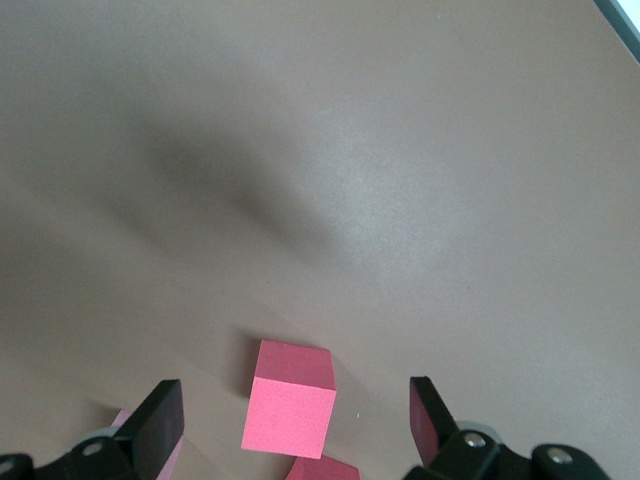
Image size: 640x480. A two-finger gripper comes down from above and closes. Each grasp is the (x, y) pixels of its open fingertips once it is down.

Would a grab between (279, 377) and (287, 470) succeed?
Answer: No

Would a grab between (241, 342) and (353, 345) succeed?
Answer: No

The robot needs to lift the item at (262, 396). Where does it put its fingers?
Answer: [[238, 387], [338, 401]]

